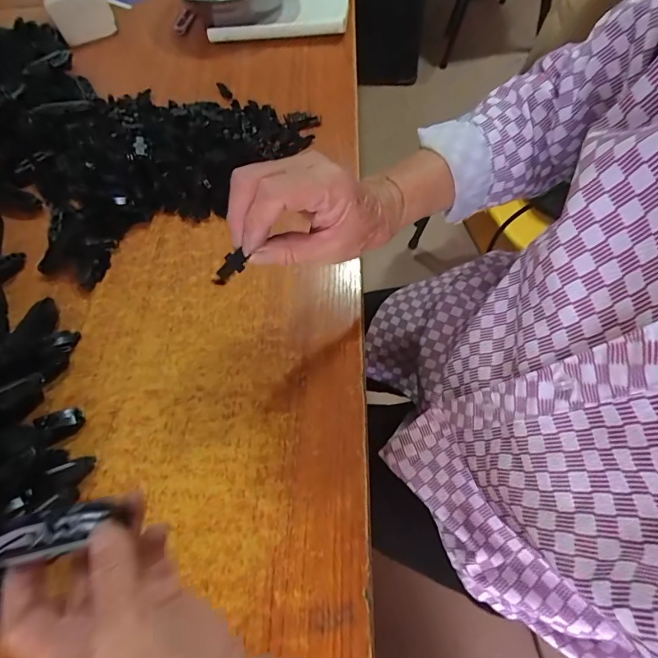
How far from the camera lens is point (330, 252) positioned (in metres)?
0.27

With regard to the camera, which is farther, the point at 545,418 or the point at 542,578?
the point at 542,578

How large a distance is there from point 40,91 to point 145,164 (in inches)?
10.00

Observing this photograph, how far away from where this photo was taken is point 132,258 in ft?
1.46

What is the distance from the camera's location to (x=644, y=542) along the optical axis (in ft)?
0.67

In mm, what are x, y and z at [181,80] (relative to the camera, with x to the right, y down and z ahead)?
(-221, -371, 588)

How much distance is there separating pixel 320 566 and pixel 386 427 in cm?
23.4

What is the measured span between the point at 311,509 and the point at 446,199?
10.54 inches

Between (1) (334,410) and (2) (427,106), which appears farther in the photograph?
(2) (427,106)

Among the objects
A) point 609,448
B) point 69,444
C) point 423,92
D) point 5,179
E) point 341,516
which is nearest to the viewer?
point 609,448

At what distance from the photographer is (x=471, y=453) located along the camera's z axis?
0.33 m

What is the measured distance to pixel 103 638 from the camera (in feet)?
0.65

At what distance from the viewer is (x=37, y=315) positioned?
405mm

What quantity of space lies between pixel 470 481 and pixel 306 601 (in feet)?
0.55

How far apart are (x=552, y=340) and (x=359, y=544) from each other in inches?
7.83

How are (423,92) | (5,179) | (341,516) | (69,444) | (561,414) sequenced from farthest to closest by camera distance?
(423,92)
(5,179)
(69,444)
(341,516)
(561,414)

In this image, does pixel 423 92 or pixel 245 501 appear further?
pixel 423 92

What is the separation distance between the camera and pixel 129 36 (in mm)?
647

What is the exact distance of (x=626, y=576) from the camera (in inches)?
7.75

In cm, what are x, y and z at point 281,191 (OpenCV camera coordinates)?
(-2.8, -8.0, 23.4)

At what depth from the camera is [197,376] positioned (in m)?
0.38

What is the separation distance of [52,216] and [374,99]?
111.2cm

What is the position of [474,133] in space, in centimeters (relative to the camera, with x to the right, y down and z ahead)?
(11.6, -15.7, 32.5)
